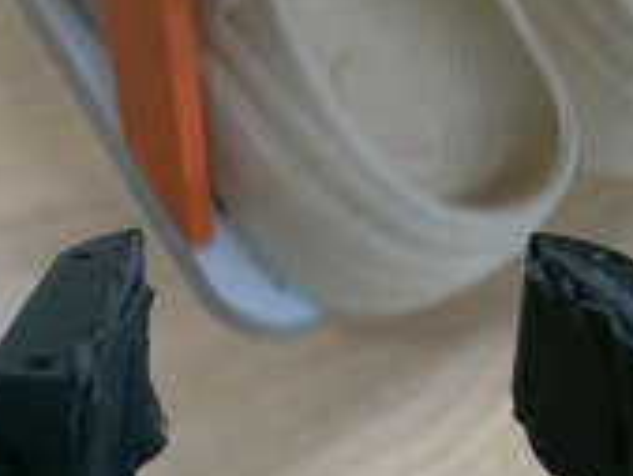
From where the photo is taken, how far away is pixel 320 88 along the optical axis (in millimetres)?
190

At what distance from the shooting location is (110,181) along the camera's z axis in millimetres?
230

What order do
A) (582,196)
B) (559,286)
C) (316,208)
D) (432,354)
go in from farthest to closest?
(582,196) > (432,354) > (316,208) > (559,286)

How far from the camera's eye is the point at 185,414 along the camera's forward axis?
0.681 ft

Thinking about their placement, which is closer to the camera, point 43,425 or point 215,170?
point 43,425

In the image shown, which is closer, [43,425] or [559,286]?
[43,425]

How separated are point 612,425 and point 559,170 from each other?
13.2 centimetres

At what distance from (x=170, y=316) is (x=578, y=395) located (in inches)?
5.65

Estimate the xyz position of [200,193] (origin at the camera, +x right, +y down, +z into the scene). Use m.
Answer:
(-0.030, -0.011, 0.209)

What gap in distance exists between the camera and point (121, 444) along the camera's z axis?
8.8 cm

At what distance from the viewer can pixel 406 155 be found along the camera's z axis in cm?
22.2

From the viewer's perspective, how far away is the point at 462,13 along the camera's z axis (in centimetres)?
23.6

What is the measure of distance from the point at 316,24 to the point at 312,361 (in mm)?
94

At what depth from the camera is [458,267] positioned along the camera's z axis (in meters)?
0.203

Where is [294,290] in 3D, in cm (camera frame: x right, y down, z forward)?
(-0.6, 1.4, 22.0)

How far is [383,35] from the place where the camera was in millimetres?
238

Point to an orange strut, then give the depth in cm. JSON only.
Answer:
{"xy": [155, 43], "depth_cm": 19.0}

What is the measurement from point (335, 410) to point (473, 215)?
0.070 metres
